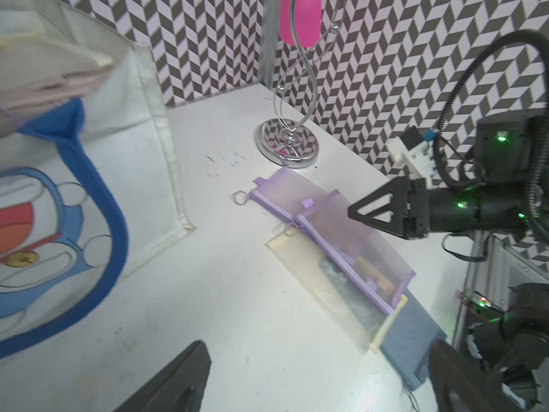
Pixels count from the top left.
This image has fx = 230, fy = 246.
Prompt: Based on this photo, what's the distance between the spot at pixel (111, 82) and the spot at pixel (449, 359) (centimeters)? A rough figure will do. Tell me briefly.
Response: Roughly 27 centimetres.

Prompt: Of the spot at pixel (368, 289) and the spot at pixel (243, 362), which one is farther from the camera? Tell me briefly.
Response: Looks like the spot at pixel (368, 289).

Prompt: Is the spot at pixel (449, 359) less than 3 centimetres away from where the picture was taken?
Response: no

